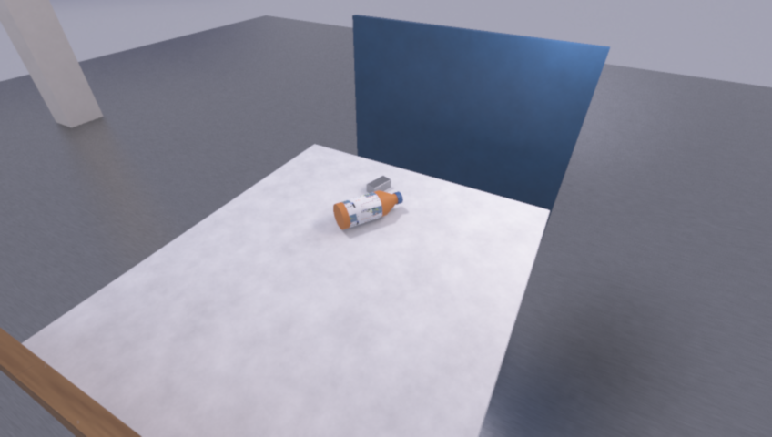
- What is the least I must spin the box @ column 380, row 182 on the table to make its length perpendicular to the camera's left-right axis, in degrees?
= 43
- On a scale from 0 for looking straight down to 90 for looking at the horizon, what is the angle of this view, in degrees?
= 52
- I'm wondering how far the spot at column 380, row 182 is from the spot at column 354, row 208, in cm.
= 16.8
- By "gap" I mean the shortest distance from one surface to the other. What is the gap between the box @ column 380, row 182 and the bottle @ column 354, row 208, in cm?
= 4.4
